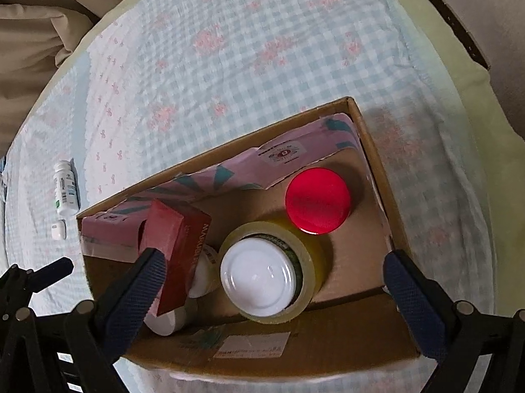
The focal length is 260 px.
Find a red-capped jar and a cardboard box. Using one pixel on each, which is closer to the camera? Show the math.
Red-capped jar: at (318, 200), depth ~ 19.0 cm
Cardboard box: at (315, 345), depth ~ 15.7 cm
Compare the depths: 15.7 < 19.0
Closer: cardboard box
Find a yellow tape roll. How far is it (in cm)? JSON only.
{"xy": [310, 249], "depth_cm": 20.0}
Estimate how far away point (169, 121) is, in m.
0.31
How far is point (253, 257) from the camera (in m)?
0.20
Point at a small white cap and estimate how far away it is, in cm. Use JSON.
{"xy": [59, 228], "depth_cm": 39.8}
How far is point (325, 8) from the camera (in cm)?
24.2
